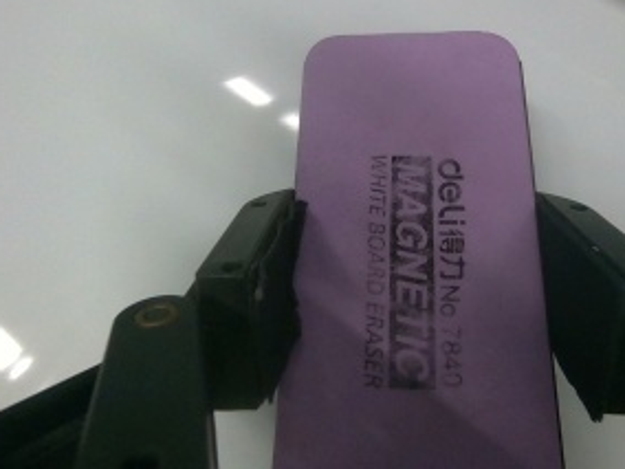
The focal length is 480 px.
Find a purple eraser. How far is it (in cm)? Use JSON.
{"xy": [419, 390], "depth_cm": 7.6}
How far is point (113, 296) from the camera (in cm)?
12.0
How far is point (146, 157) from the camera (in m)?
0.133
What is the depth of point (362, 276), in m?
0.083
